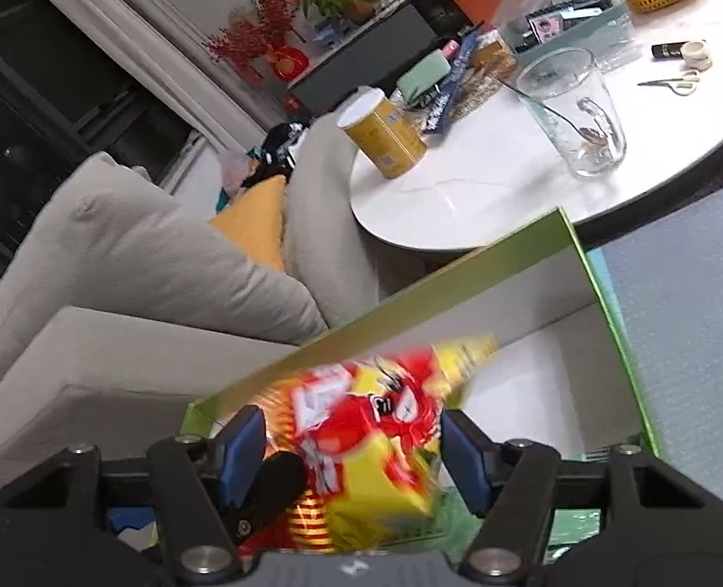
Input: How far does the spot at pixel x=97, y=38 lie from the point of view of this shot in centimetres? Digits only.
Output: 168.0
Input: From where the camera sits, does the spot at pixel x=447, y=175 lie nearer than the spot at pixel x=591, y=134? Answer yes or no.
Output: no
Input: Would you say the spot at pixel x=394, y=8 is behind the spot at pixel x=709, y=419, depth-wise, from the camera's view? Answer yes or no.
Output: yes
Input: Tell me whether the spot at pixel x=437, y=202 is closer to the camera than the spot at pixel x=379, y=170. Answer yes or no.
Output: yes
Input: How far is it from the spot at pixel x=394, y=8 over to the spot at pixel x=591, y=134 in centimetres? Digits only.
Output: 175.0
